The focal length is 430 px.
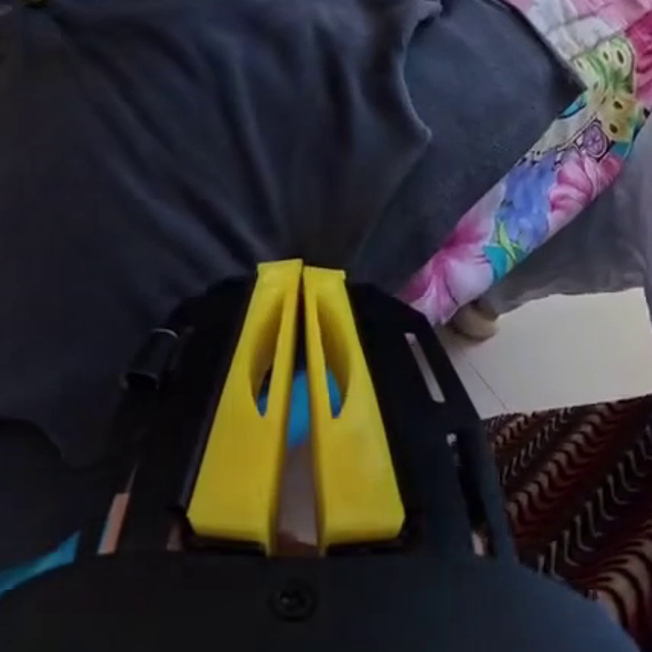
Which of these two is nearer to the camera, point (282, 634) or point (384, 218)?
point (282, 634)

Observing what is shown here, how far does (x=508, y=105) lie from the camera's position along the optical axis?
215mm

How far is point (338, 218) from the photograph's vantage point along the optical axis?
187 millimetres

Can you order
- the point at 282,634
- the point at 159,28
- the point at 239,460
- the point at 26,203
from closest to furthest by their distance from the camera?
the point at 282,634
the point at 239,460
the point at 26,203
the point at 159,28

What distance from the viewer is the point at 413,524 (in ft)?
0.218

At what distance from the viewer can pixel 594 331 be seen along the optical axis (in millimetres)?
834

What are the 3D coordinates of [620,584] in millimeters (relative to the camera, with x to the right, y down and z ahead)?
(182, 167, 206)

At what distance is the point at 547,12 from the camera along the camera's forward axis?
0.234 meters

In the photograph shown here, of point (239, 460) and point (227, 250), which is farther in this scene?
point (227, 250)

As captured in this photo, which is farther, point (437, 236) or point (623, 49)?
point (623, 49)

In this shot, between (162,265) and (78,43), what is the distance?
0.461 feet

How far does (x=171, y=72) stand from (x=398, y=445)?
0.637ft

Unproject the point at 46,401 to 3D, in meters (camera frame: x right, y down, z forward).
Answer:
(-0.110, 0.033, 0.148)

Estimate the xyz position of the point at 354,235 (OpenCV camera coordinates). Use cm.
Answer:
(1.3, -4.1, 19.0)

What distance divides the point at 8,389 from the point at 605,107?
428 mm

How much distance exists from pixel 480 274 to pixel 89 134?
233mm

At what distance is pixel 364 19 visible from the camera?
0.195m

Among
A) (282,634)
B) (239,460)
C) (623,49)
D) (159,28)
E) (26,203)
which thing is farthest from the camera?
(623,49)

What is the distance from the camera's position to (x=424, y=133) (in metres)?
0.192

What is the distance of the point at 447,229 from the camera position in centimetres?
21.5

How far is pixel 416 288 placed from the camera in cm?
22.9

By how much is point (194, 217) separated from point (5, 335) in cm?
9.4

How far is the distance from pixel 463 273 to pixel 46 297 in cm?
22.1
